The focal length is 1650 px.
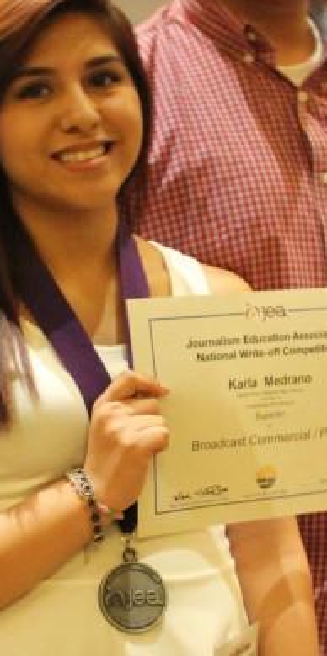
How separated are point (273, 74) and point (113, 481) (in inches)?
25.8

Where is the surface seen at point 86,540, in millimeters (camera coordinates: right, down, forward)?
(-62, 171, 1323)

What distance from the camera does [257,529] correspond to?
58.0 inches

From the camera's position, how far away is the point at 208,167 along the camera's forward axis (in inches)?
68.4

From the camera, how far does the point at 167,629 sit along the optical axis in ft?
4.44

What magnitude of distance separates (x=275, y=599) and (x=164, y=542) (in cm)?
14

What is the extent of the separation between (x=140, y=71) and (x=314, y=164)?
1.09 ft

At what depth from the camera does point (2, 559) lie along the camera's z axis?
4.25ft

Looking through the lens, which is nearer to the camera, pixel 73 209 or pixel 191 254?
pixel 73 209

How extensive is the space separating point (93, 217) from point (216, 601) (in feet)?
1.16

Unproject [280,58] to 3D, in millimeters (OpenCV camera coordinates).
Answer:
(128, -293, 1827)

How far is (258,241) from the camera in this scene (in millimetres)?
1722

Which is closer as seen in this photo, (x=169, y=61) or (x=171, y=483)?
(x=171, y=483)

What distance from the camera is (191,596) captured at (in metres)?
1.38

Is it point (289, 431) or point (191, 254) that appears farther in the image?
point (191, 254)

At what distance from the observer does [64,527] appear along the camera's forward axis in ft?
4.27

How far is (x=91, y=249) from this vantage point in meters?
1.47

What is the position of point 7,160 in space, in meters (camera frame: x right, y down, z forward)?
(-0.13, -0.14, 1.42)

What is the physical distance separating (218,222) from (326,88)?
225 mm

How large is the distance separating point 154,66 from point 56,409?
1.91 feet

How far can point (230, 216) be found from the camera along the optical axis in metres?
1.72
